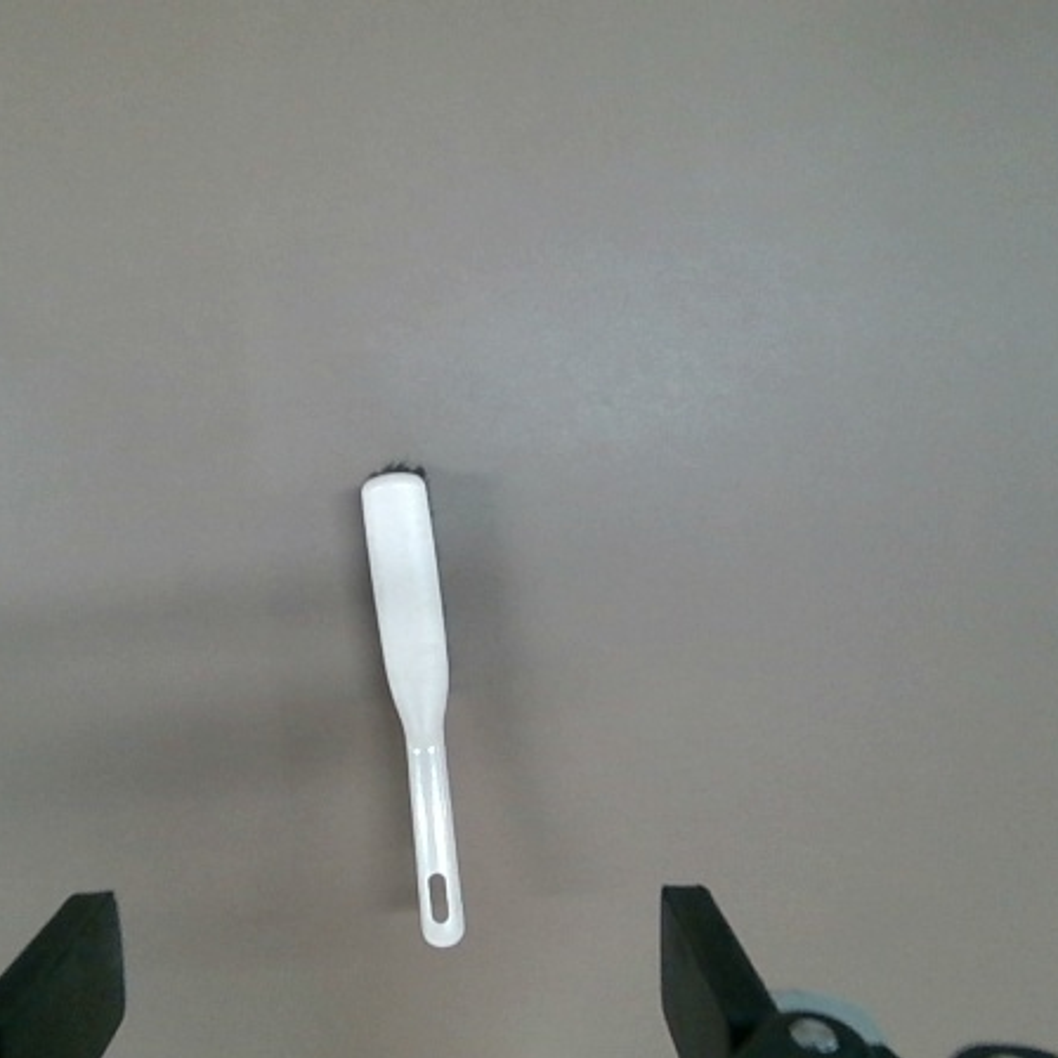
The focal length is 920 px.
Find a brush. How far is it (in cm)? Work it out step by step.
Location: (405, 641)
Opposite edges: (391, 471), (450, 946)
Size in pixels = √((450 - 391)² + (946 - 471)²) = 479 px
True size ≈ 27.6 cm
Depth = focal length × true size / size in pixels = 920 × 27.6 / 479 = 53.0 cm
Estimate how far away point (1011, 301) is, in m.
0.556
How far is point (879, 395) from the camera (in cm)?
56.4
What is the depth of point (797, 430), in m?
0.568
